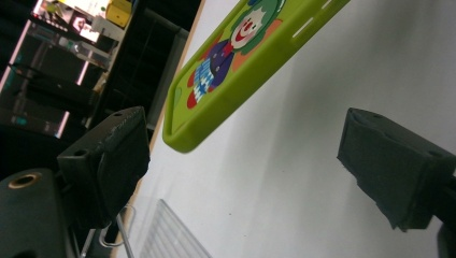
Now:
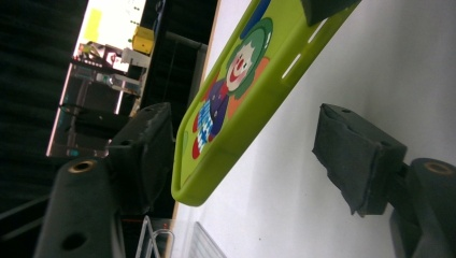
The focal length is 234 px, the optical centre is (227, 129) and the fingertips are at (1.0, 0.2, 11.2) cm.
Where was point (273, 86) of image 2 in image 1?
[283, 43]
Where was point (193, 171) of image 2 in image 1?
[187, 119]
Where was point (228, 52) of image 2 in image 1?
[233, 16]
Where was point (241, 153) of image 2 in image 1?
[241, 103]
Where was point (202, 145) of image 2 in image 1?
[200, 96]
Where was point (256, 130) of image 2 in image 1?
[262, 80]
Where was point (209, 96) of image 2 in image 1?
[209, 55]
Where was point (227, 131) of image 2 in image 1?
[231, 81]
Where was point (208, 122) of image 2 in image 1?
[207, 76]
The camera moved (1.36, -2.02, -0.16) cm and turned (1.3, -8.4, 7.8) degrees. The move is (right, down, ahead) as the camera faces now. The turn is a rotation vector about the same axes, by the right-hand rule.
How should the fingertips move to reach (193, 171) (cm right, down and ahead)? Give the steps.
Match in image 1: (187, 119)
Lens distortion: small
Without the rotation = (187, 119) rotated by (-1.3, 8.4, -7.8) degrees = (221, 128)
Parallax in y = 128 − 171 = -43 px
Pixels from centre = 128 − 129 = -1 px
Depth = (focal length × move down − pixels from centre × move ahead) / parallax = (234 × (-2.02) − (-1) × (-0.16)) / (-43) = (-472.68 − 0.16) / (-43) = -472.84 / (-43) = 11.0 cm
Right of the camera = (x − centre x) × depth / focal length = (193 − 227) × 11.0 / 234 = -1.6 cm
Down from the camera = (y − centre y) × depth / focal length = (171 − 129) × 11.0 / 234 = 2.0 cm
Offset = (right, down, depth) − fingertips = (-1.6, 2.0, 11.0) − (1.0, 0.2, 11.2) = (-2.6, 1.8, -0.2) cm
Would the fingertips close on that exact spot? maybe
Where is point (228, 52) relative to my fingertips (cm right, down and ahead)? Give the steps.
Match in image 1: (233, 16)
Lens distortion: small
Without the rotation = (233, 16) rotated by (-1.3, 8.4, -7.8) degrees = (252, 19)
Parallax in y = 19 − 52 = -33 px
Pixels from centre = 19 − 129 = -110 px
Depth = (focal length × move down − pixels from centre × move ahead) / parallax = (234 × (-2.02) − (-110) × (-0.16)) / (-33) = (-472.68 − 17.6) / (-33) = -490.28 / (-33) = 14.9 cm
Right of the camera = (x − centre x) × depth / focal length = (228 − 227) × 14.9 / 234 = 0.1 cm
Down from the camera = (y − centre y) × depth / focal length = (52 − 129) × 14.9 / 234 = -4.9 cm
Offset = (right, down, depth) − fingertips = (0.1, -4.9, 14.9) − (1.0, 0.2, 11.2) = (-0.9, -5.1, 3.7) cm
Would the fingertips close on that exact spot? no
